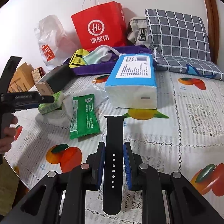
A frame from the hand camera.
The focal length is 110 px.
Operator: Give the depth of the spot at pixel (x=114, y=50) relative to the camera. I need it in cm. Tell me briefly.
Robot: About 40.9 cm.
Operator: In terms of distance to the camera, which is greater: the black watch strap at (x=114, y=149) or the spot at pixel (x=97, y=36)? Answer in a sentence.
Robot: The spot at pixel (x=97, y=36) is the more distant one.
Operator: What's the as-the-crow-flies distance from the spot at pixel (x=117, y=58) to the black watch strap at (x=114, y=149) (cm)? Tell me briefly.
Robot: Roughly 40.0 cm in a straight line.
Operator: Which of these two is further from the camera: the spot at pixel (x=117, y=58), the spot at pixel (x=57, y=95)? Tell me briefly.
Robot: the spot at pixel (x=117, y=58)
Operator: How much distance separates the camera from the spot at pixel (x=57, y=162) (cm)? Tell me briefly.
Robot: Depth: 16.3 cm.
